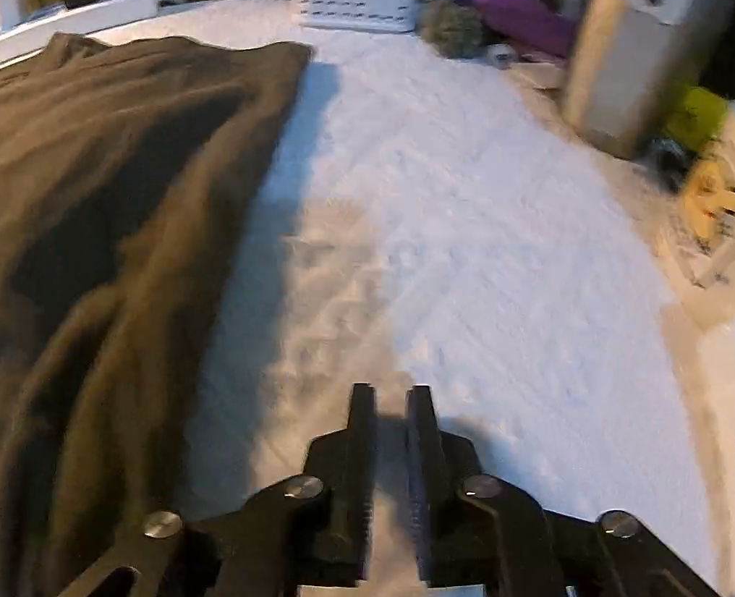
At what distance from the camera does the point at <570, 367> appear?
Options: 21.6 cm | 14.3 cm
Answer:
14.3 cm
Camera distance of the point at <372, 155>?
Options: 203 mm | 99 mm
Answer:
203 mm
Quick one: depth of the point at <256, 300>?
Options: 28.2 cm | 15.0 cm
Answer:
15.0 cm
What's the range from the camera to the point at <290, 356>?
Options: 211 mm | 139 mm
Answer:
139 mm
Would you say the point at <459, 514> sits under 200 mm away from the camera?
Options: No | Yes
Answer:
Yes
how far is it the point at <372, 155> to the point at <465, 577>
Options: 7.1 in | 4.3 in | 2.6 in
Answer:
7.1 in
